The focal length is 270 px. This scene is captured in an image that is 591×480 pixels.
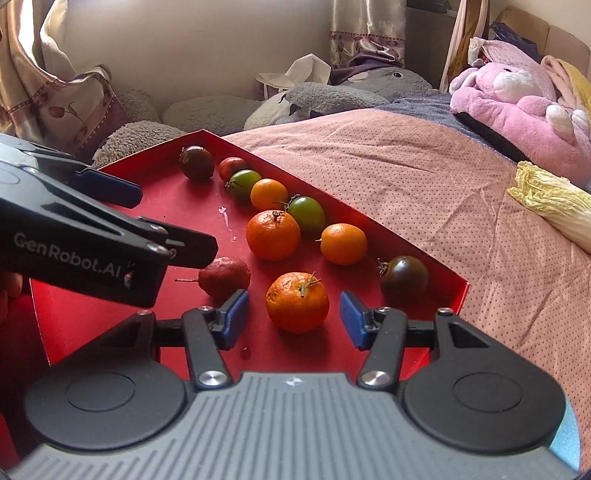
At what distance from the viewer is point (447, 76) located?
3.373 ft

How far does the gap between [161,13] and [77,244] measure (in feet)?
3.88

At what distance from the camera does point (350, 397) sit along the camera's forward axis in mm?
50

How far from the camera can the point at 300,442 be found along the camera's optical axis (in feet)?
0.12

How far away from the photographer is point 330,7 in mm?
1115

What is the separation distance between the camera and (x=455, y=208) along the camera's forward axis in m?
0.28

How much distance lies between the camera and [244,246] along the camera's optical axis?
22.4 cm

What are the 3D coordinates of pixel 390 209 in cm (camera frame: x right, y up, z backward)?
(10.0, 2.3, -27.5)

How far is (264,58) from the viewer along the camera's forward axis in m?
1.14

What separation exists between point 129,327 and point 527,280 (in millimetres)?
324

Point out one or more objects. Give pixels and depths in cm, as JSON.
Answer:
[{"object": "red tray", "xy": [436, 275], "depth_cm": 18.7}]

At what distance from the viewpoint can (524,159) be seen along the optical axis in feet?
1.17

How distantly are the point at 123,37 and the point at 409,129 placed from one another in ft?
3.46

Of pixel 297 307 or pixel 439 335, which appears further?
pixel 297 307

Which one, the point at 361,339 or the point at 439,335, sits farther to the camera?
the point at 361,339

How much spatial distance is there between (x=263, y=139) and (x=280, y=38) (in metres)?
1.11

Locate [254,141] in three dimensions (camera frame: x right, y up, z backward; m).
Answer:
(-0.055, 0.123, -0.362)

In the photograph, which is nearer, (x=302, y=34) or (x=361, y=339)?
(x=361, y=339)
